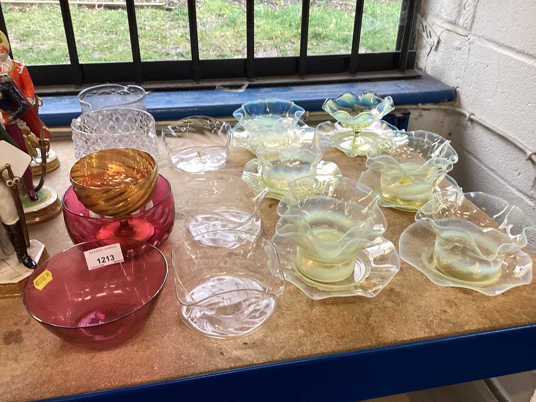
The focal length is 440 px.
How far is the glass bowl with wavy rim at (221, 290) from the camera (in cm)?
72.8
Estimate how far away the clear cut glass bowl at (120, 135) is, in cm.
103.6
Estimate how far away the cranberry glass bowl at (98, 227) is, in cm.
77.6
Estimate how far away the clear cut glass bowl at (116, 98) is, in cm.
120.6
